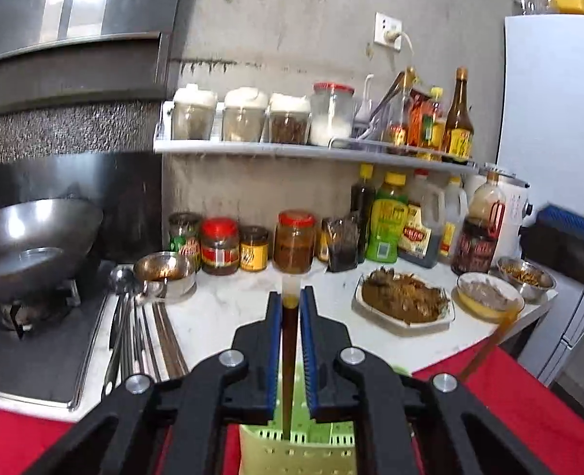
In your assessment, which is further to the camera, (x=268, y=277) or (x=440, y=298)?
(x=268, y=277)

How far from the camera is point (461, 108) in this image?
2.136 ft

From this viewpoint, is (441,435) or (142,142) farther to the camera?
(142,142)

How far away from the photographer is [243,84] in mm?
570

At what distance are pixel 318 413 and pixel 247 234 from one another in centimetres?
60.9

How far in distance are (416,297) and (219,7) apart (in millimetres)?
735

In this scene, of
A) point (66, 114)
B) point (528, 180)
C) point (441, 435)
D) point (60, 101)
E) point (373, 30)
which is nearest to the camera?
point (441, 435)

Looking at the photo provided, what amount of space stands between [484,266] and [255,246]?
0.601 metres

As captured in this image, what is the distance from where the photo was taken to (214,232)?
1.998 ft

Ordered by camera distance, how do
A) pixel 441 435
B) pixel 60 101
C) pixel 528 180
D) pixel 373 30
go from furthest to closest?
pixel 528 180
pixel 373 30
pixel 60 101
pixel 441 435

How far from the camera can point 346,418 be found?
6.7 cm

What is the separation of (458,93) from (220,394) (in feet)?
2.810

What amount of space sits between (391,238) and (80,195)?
76.5 cm

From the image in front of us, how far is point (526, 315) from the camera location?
0.558 m

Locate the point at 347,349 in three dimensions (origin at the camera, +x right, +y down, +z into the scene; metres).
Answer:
(0.016, 0.033, 0.081)

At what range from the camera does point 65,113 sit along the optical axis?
1.491 feet

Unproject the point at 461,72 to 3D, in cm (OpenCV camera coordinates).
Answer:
(46.1, -44.0, 61.8)

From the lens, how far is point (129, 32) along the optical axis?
1.323 ft

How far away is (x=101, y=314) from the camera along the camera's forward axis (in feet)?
1.422

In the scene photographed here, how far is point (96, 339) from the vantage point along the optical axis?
382 mm

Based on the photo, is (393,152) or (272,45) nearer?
(272,45)

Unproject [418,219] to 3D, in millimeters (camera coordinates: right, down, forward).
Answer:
(339, -46, 751)

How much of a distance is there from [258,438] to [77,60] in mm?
672
